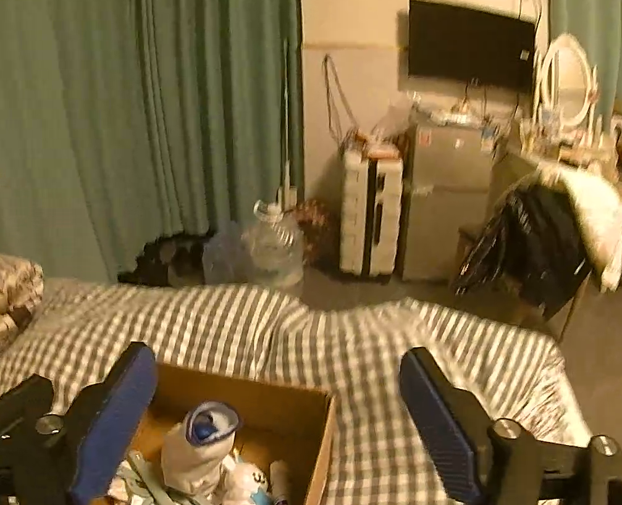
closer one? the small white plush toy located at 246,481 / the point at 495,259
The small white plush toy located at 246,481.
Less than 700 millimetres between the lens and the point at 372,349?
Yes.
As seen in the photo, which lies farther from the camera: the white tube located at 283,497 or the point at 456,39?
The point at 456,39.
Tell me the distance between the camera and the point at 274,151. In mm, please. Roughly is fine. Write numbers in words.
Two thousand one hundred forty-five millimetres.
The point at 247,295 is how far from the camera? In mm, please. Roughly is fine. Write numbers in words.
Six hundred eight millimetres.
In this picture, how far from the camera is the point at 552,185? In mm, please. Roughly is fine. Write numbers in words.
Nine hundred seventy millimetres.
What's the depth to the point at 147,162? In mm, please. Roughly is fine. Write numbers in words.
Two thousand eighty-nine millimetres.
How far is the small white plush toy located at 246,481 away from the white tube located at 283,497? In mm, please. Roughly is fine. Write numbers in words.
Thirty-nine millimetres.
